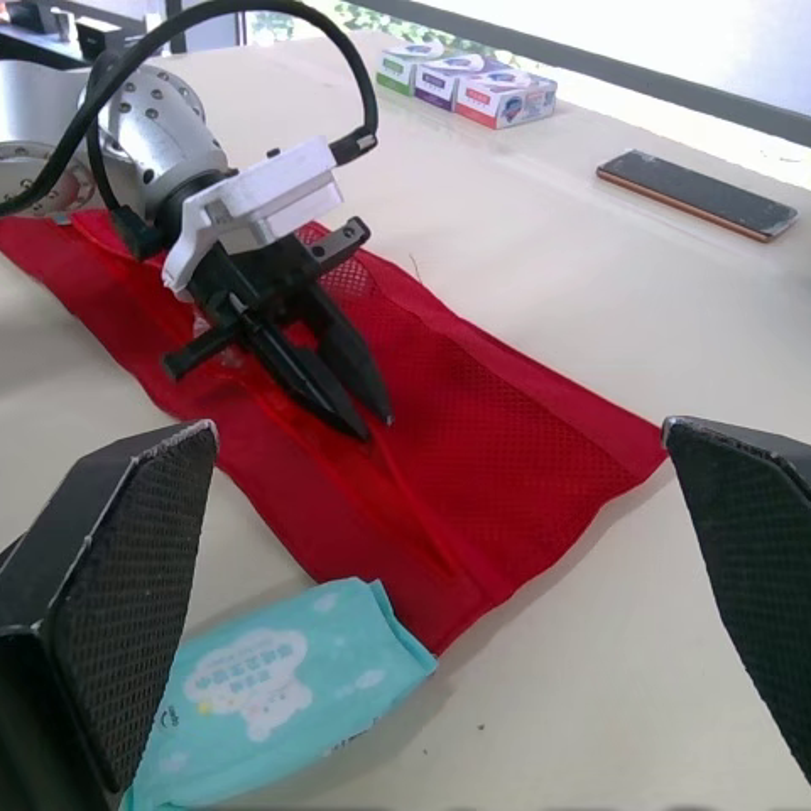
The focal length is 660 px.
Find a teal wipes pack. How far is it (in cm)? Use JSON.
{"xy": [269, 691], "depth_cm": 20.8}
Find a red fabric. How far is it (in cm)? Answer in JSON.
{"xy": [500, 457], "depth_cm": 30.9}
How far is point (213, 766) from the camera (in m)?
0.20
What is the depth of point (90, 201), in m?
0.33
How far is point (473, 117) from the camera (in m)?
0.66
